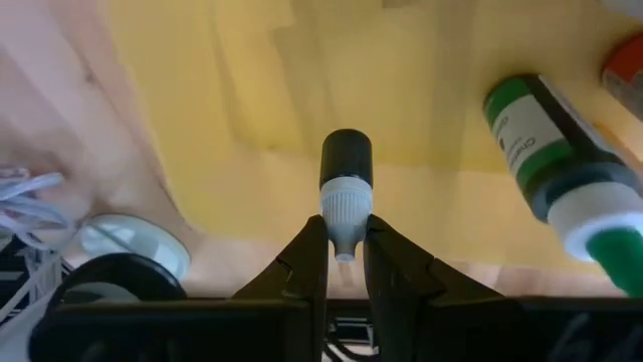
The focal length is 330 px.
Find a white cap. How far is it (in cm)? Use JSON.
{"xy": [347, 191], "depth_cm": 10.4}
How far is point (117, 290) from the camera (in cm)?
23.7
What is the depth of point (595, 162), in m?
0.114
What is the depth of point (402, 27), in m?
0.162
